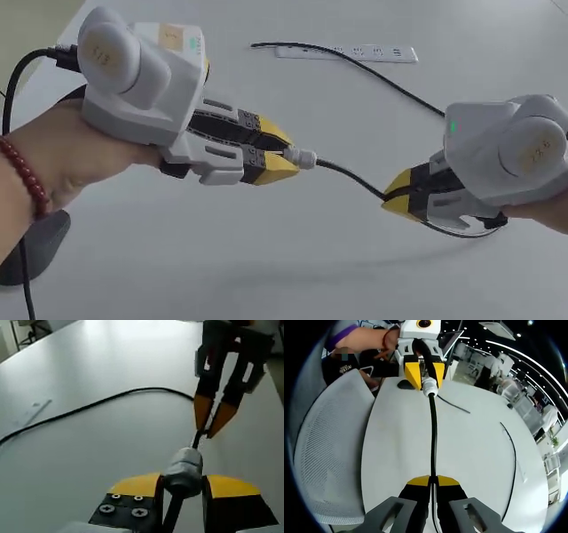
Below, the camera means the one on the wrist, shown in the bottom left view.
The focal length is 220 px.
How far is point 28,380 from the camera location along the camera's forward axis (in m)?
0.697

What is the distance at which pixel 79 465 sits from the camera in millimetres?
370

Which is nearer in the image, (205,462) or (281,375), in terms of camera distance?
(205,462)

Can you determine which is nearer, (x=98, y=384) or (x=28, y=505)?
(x=28, y=505)

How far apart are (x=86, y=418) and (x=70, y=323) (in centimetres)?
132.1

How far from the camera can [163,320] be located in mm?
1093

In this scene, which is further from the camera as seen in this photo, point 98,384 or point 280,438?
point 98,384

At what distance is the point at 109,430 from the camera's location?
433mm

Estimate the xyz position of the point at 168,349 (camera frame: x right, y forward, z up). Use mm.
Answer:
(91, 724, 271)

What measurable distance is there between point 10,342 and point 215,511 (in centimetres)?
444.4

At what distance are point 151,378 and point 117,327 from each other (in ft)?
2.214

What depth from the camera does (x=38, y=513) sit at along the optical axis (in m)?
0.297

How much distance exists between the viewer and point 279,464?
0.940 ft

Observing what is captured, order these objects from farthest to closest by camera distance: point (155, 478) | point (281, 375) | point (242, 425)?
point (281, 375), point (242, 425), point (155, 478)

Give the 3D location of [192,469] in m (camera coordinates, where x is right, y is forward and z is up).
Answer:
(0.027, 0.117, -0.025)

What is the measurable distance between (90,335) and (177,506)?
1.084 meters

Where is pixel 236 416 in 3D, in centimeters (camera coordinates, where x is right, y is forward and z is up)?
(18.2, 39.6, 1.5)

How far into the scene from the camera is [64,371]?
2.306 feet

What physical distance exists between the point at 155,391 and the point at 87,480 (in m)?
0.272

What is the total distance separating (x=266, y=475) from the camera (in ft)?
0.925

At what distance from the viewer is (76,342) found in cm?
98.7

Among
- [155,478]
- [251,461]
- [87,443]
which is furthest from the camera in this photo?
[87,443]

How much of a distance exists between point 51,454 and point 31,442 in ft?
0.249
